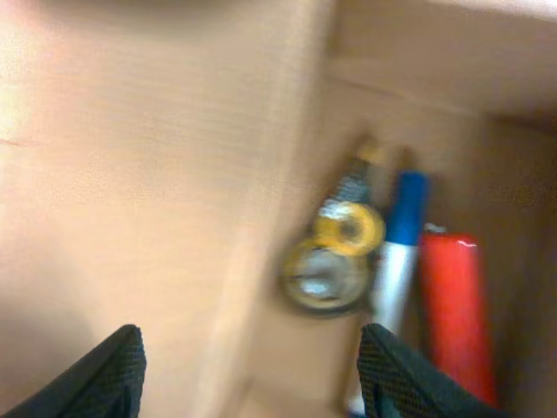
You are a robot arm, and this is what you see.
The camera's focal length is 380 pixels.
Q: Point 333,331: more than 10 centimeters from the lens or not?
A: Yes.
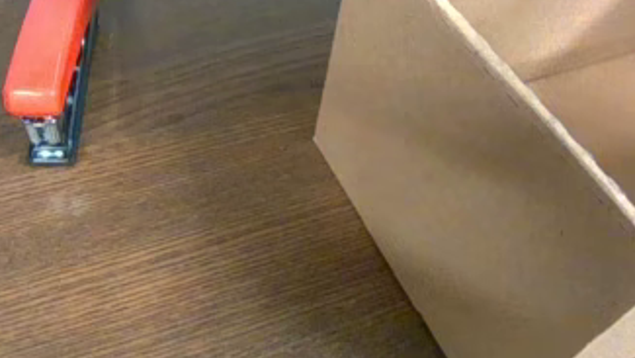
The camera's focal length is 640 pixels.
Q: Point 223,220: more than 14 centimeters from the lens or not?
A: Yes.
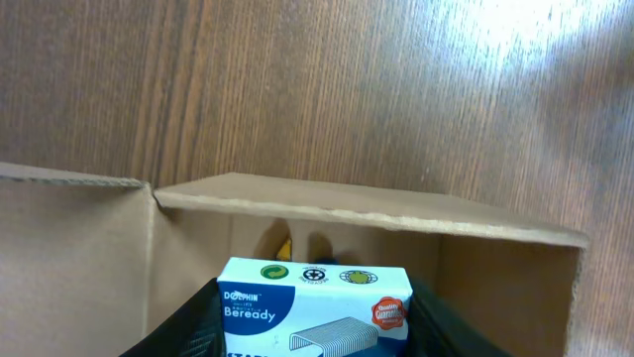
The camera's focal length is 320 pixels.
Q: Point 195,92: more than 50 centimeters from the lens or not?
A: No.
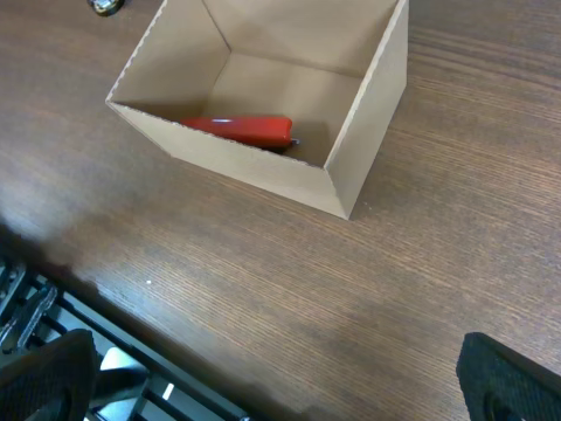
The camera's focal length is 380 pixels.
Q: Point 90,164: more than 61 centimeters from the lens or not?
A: No.
